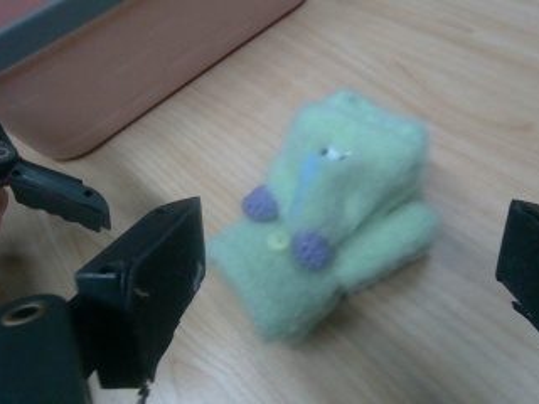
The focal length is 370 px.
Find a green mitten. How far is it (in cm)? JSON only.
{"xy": [337, 223], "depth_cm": 15.4}
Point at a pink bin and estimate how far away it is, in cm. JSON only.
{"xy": [73, 63], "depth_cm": 20.3}
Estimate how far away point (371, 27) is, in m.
0.276
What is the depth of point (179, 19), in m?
0.233
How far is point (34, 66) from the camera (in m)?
0.190
